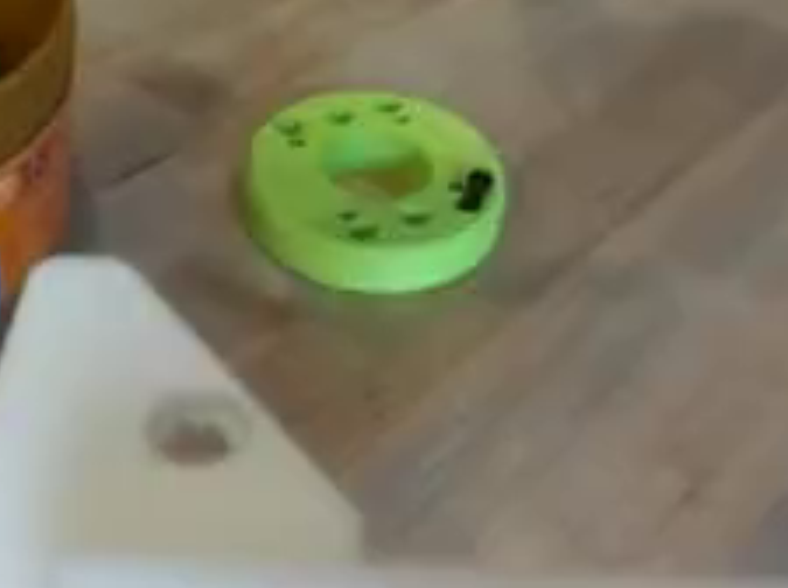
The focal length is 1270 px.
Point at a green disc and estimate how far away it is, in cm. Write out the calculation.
Pixel: (376, 176)
Edges: (243, 192), (506, 192)
Span in the image = 506 - 243 = 263 px
Real span ~ 8.7 cm
Depth = focal length * real span / span in the image = 1270 * 8.7 / 263 = 42.0 cm
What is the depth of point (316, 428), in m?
0.363
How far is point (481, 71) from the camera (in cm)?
51.6
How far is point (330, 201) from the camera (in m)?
0.413
